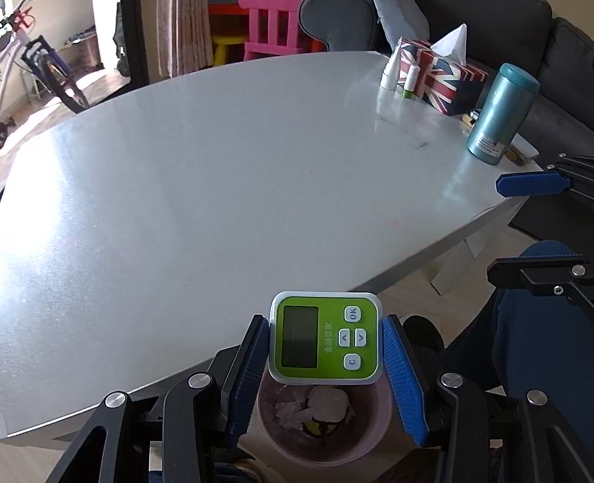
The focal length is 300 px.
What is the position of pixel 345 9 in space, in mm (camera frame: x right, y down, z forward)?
(114, -645, 625)

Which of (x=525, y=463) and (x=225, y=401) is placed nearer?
(x=525, y=463)

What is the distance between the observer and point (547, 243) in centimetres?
24.5

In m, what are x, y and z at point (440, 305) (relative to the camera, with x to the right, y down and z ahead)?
(0.394, 0.177, 0.735)

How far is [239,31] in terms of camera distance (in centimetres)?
121.9

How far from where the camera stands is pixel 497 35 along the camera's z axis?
784 millimetres

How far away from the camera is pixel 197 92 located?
451mm

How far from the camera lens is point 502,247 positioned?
2.852 feet

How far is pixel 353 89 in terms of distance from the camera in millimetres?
483

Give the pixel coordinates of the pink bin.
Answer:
(324, 425)

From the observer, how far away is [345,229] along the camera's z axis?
0.282 metres

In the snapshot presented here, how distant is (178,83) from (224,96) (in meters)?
0.134

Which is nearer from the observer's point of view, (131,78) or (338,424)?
(338,424)

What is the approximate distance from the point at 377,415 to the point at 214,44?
1.645 metres

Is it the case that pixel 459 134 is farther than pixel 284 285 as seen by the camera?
Yes

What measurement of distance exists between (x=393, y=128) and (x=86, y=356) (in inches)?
18.62

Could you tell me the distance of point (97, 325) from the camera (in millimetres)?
208

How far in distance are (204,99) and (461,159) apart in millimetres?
416
